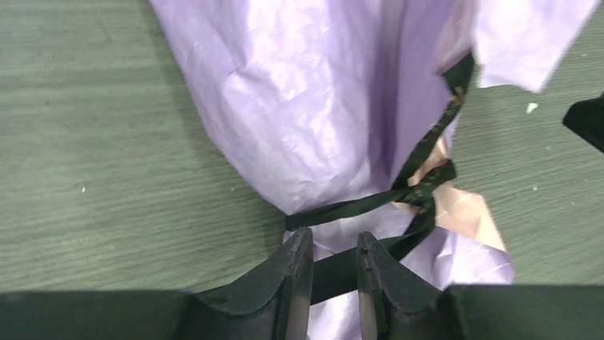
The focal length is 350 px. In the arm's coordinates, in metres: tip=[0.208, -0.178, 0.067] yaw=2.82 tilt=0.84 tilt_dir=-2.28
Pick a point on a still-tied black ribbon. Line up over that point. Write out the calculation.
Still-tied black ribbon: at (335, 275)
Going straight down, the gripper lands at: (321, 229)
Gap right in the picture ≈ 0.003 m
Gap up in the picture ≈ -0.020 m
Picture right, in the arm's axes = (cos(yaw), sin(yaw)) = (cos(2.82), sin(2.82)) = (-0.949, 0.316)
Picture up, in the arm's axes = (-sin(yaw), cos(yaw)) = (-0.316, -0.949)
Move = gap right · picture right + gap up · picture up = 0.003 · (-0.949, 0.316) + (-0.020) · (-0.316, -0.949) = (0.003, 0.020) m
Goal = tip + move = (0.208, -0.178) + (0.003, 0.020) = (0.211, -0.158) m
Length of the move = √(0.003² + 0.020²) = 0.02022 m
Lined up before moving (within 0.02 m)? 0.02022 ≥ 0.02, so no
